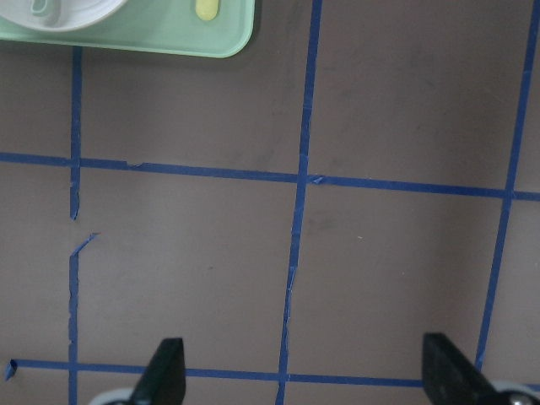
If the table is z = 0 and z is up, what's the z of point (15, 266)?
About 0.0 centimetres
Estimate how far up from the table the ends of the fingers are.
About 28.1 centimetres
